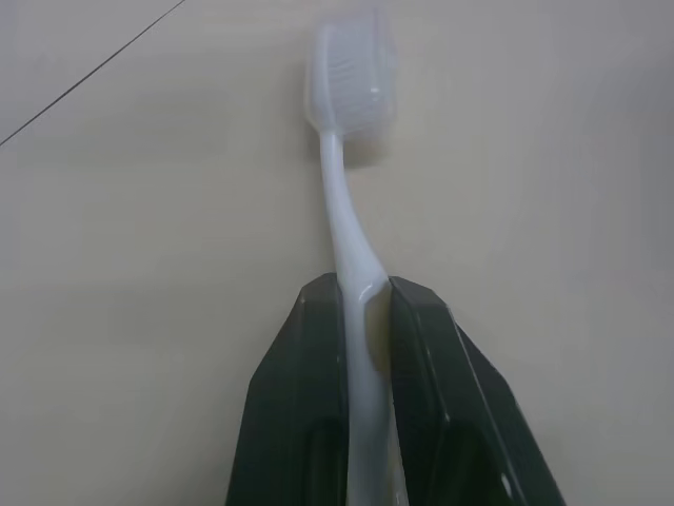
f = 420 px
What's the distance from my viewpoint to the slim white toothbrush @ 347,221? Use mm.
99 mm

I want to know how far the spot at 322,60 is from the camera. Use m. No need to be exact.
0.11 m

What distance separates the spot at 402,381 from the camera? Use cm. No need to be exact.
7 cm

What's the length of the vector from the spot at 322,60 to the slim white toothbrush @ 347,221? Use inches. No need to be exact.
2 in

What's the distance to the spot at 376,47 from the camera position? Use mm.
112 mm

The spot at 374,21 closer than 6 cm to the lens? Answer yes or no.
no

